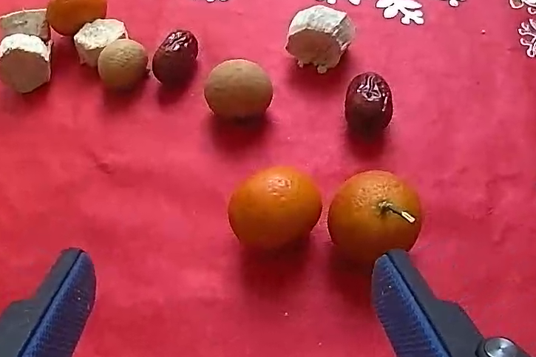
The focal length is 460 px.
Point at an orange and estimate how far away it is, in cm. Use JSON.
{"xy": [273, 208], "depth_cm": 14.8}
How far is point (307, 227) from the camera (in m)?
0.151
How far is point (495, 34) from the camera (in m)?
0.206
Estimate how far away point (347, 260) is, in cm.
15.8
